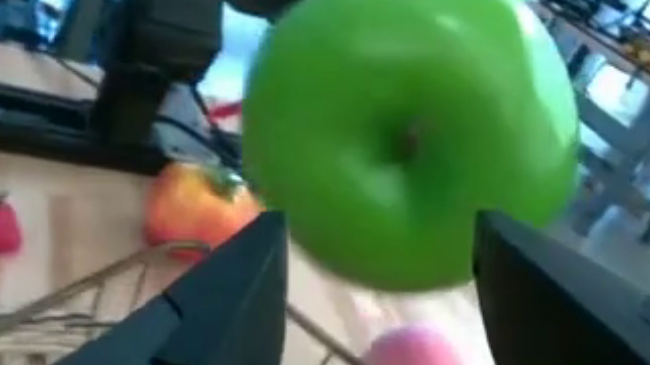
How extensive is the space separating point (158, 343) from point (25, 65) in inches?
25.09

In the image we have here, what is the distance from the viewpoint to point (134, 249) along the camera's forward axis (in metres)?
0.492

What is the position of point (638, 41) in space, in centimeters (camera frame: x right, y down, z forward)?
(179.1, -80.7, 368.8)

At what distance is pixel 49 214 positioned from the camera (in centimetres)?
48.1

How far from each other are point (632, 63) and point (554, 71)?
3.729 meters

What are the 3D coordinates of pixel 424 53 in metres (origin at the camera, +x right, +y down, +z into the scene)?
(0.020, -0.026, 0.131)

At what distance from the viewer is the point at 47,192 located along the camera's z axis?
1.643 ft

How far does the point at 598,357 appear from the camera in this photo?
0.070 meters

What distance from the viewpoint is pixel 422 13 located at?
132 millimetres

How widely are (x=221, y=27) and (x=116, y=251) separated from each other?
0.606ft

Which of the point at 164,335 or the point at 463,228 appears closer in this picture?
the point at 164,335

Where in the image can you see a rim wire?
(350, 357)

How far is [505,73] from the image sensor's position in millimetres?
130

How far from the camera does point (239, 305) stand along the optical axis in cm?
7.4

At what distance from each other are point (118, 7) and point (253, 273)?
0.459 metres

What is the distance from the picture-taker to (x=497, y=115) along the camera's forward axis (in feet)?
0.429

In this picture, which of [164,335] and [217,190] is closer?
[164,335]

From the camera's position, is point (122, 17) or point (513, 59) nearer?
point (513, 59)
